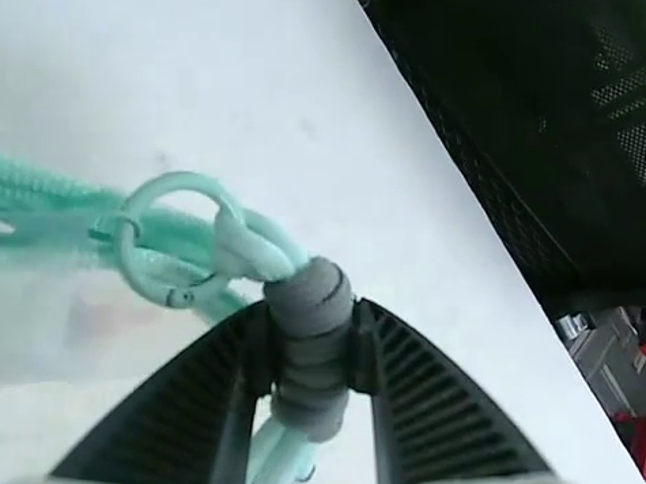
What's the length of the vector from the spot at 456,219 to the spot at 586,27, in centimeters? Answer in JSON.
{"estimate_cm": 17.9}
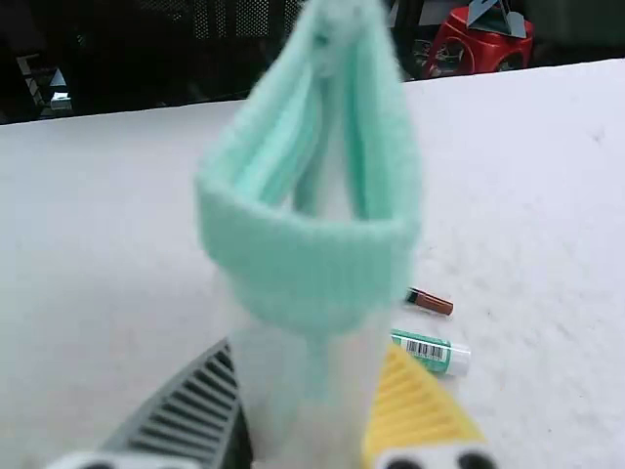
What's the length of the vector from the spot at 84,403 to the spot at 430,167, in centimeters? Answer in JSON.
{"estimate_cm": 33.4}
